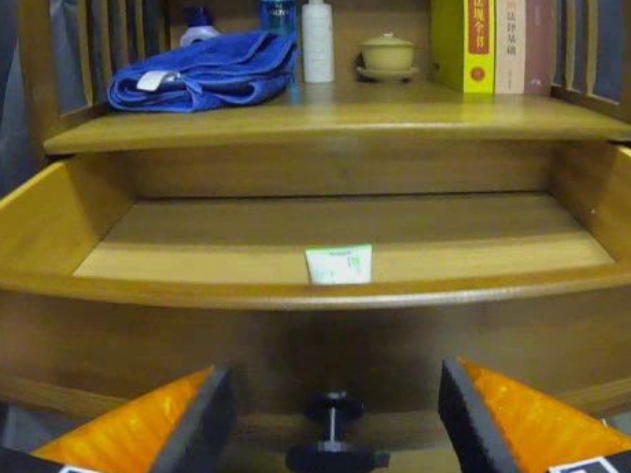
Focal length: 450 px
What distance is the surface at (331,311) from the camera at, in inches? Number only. 5.8
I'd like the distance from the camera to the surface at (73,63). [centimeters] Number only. 86.3
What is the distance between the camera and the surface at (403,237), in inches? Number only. 16.2
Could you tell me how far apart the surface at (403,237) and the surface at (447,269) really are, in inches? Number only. 2.6
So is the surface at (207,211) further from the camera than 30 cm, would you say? Yes
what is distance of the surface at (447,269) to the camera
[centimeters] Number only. 35.9
